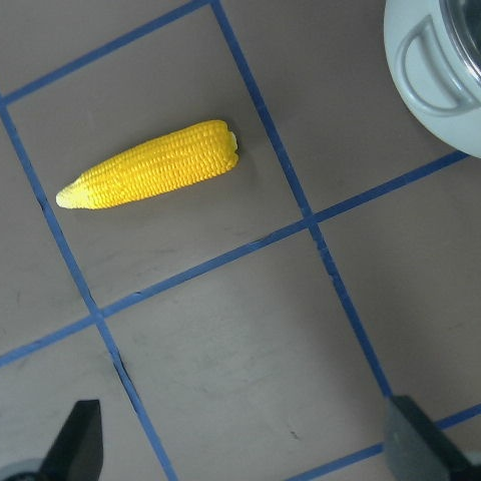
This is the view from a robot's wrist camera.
Operator: Does nudging the corn on its left side, as the camera sees it, move it closer or farther, relative to the pot handle?
Robot: Closer
Operator: If the pot handle drifted to the right in the image and the corn didn't move, would the two get closer horizontally?
Robot: No
